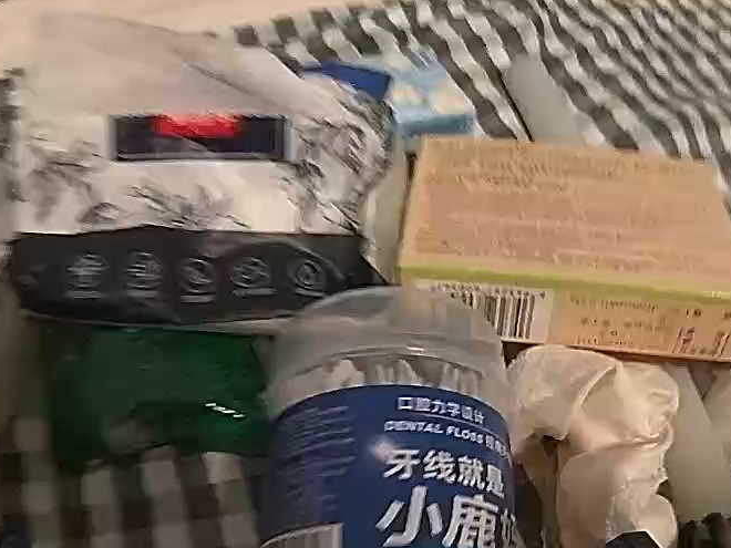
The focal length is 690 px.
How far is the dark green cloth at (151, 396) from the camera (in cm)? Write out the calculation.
Real size ≈ 3.5 cm
Edge pixels: (151, 328), (151, 450)
Size in the image = 450 − 328 = 122 px
Depth = focal length × real size ÷ size in the image = 690 × 3.5 ÷ 122 = 19.8 cm
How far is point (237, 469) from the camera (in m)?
0.194
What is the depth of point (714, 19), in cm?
32.8
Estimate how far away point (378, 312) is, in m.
0.162
